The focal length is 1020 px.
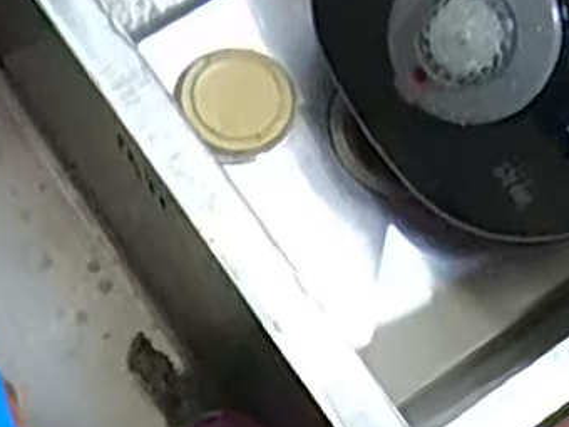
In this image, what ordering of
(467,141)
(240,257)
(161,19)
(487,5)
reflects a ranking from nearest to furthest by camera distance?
1. (240,257)
2. (487,5)
3. (467,141)
4. (161,19)

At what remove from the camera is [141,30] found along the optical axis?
2.303 ft

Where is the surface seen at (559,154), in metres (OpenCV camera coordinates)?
(0.161, -0.034, 0.613)

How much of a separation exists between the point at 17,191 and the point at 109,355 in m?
0.133

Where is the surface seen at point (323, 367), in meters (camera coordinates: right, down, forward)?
(0.018, 0.070, 0.471)

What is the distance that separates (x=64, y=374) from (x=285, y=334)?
22.8 cm

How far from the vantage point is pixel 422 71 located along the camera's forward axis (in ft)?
1.991

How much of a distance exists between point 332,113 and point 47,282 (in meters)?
0.227

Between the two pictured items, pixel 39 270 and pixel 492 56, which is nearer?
pixel 492 56

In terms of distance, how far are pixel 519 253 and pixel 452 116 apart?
3.95 inches

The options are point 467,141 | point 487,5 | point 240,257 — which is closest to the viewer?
point 240,257

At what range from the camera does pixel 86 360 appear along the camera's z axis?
2.140 feet

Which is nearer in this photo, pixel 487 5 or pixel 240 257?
pixel 240 257

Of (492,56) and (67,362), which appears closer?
(492,56)

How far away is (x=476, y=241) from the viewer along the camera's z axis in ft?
2.178

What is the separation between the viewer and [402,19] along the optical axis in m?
0.609

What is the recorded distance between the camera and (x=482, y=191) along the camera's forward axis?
649 mm

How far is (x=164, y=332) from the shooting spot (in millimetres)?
668

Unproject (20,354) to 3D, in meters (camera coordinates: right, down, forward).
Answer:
(-0.170, 0.091, 0.651)

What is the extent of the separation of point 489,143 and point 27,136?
0.311 meters

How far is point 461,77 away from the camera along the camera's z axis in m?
0.597

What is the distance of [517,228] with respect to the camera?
64.1 centimetres

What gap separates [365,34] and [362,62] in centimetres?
1.9
